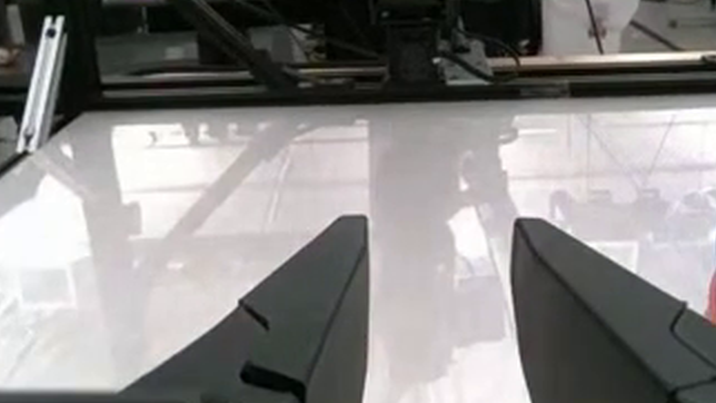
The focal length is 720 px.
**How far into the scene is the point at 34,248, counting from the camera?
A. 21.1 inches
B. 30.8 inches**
A.

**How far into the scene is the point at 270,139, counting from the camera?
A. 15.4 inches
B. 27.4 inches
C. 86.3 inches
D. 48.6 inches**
B.

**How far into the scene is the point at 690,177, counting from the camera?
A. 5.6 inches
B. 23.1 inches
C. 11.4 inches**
B.

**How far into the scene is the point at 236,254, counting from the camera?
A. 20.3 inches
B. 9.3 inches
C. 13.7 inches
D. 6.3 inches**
A.

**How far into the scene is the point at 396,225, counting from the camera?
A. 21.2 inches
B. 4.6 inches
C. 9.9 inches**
A.

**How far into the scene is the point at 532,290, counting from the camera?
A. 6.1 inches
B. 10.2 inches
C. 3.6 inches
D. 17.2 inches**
C.

